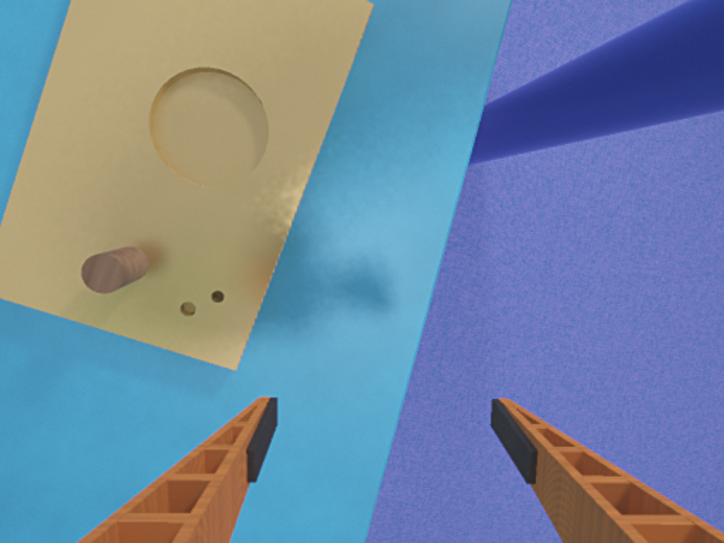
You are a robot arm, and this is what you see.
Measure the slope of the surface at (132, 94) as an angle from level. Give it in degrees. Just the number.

0

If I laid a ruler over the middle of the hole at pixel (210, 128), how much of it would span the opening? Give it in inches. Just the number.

2

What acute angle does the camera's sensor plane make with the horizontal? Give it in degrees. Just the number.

13

